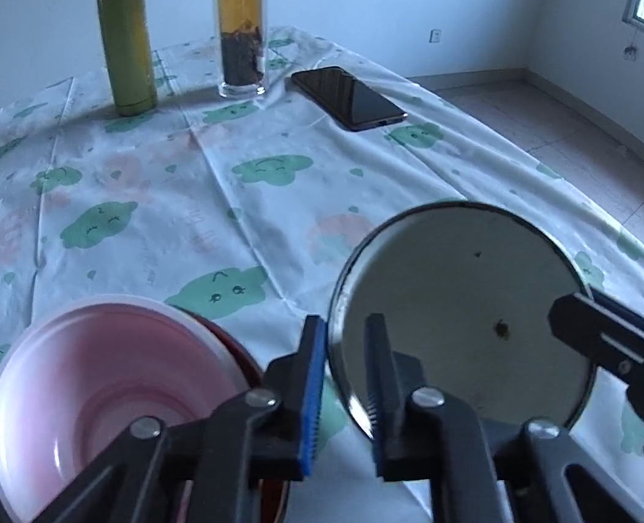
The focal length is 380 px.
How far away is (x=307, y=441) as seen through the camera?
0.239 ft

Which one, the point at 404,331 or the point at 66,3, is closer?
the point at 404,331

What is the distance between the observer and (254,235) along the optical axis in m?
0.262

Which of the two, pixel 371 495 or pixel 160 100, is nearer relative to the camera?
pixel 371 495

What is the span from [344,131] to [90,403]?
0.322 meters

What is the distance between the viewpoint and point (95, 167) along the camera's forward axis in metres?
0.317

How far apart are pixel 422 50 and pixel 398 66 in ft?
0.708

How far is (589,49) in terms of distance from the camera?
2.012 metres

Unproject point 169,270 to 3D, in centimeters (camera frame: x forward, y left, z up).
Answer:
(23.9, 10.3, -0.7)

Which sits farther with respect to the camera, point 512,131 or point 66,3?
point 512,131

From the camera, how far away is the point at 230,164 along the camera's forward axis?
31.7cm

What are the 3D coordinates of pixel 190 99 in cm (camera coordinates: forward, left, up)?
(41.2, 16.6, 19.7)

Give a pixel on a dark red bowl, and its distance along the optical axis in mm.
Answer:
(242, 352), 138 mm

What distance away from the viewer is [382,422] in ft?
0.247

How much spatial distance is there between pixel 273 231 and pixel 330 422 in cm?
14.1

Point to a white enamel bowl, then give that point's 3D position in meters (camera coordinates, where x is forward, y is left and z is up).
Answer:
[471, 309], at (0.147, -0.062, -0.021)

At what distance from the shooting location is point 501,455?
0.063m

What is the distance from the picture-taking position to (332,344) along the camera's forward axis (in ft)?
0.405

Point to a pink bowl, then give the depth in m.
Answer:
(107, 395), 0.148 m

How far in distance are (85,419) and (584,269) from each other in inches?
13.57
